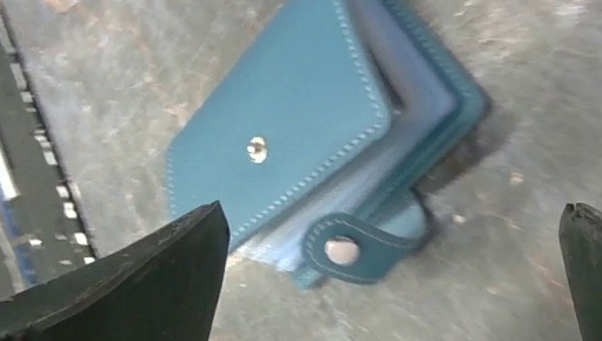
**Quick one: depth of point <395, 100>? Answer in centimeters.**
16.8

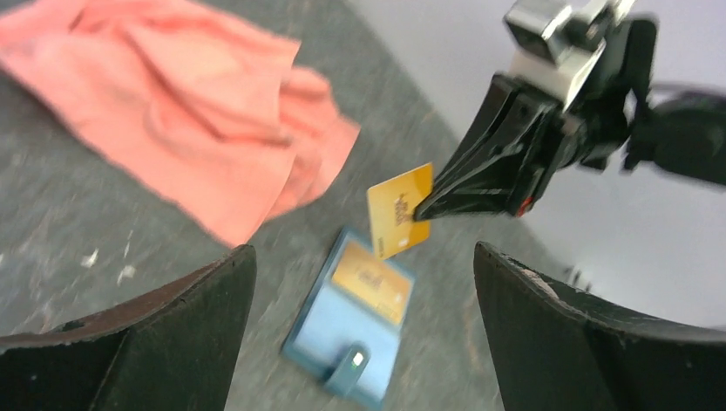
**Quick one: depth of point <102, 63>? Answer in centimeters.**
29.9

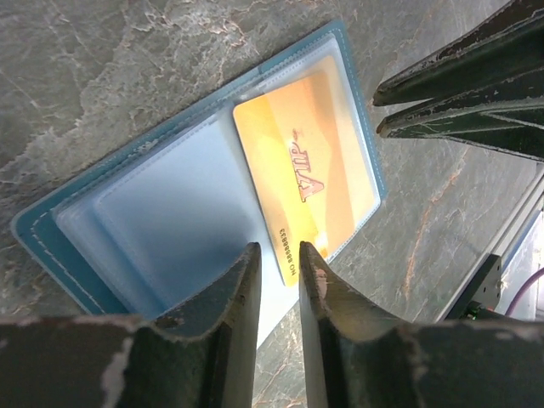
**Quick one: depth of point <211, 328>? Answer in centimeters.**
6.9

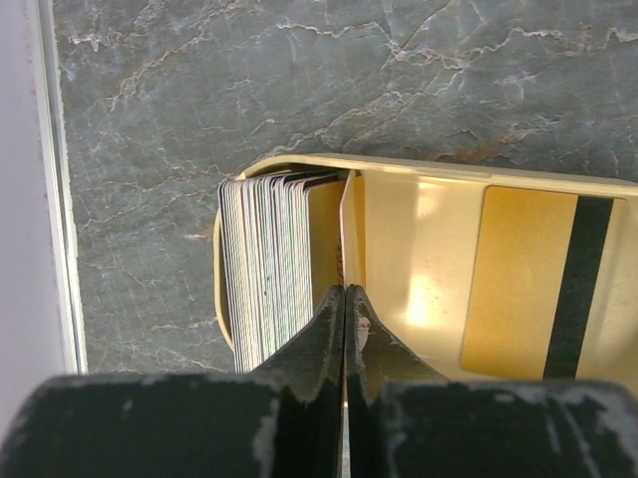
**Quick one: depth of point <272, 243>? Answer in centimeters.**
15.2

